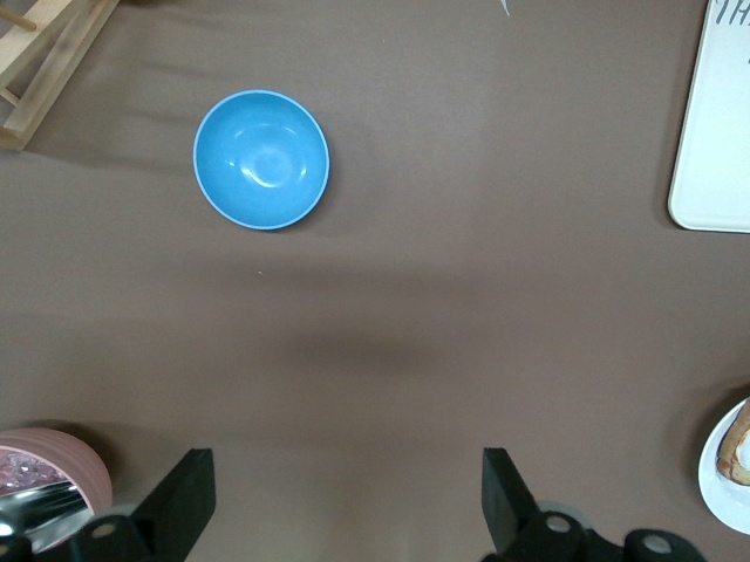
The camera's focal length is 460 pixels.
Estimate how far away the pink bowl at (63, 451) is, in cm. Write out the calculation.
Physical size: about 13.0 cm
Edge pixels: (16, 430), (112, 493)
Size in the image = sqrt((112 - 16)^2 + (493 - 430)^2) = 115 px
Distance from the camera = focal length * physical size / size in the image = 460 * 13.0 / 115 = 52.0 cm
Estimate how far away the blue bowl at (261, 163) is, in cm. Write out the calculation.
Physical size: about 13.7 cm
Edge pixels: (261, 90), (261, 228)
Size in the image = 228 - 90 = 138 px
Distance from the camera = focal length * physical size / size in the image = 460 * 13.7 / 138 = 45.7 cm
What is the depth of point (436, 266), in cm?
53.2
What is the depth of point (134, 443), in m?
0.573
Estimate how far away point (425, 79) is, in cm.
48.4
